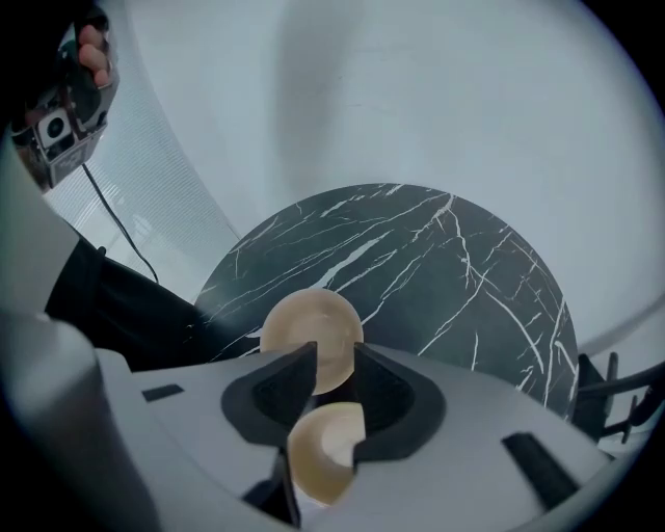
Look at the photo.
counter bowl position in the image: (310, 330)
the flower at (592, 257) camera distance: Not in view
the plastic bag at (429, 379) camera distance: Can't see any plastic bag
